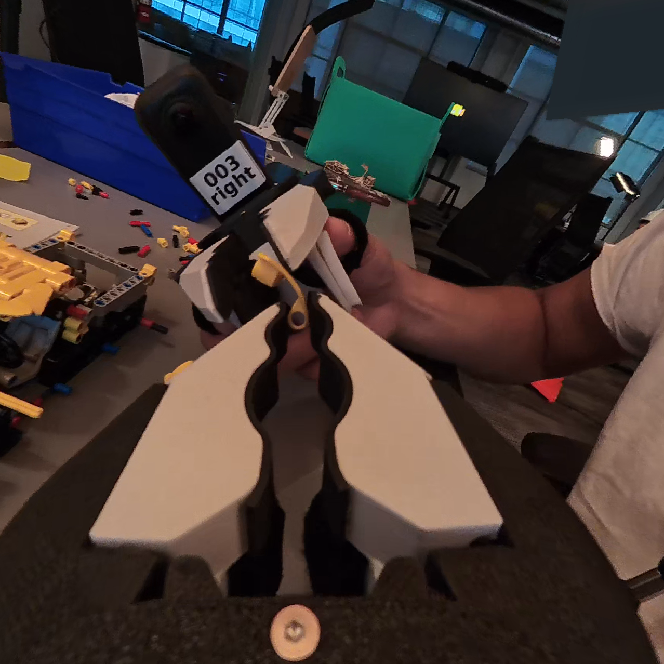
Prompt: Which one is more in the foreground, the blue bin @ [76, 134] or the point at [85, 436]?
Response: The point at [85, 436]

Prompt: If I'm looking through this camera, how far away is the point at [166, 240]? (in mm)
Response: 440 mm

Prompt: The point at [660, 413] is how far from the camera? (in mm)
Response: 267 mm

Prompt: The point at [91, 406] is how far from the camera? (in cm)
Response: 23.0 cm

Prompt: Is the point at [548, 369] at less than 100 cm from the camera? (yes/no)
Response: Yes

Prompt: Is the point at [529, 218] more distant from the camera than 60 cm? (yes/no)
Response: Yes

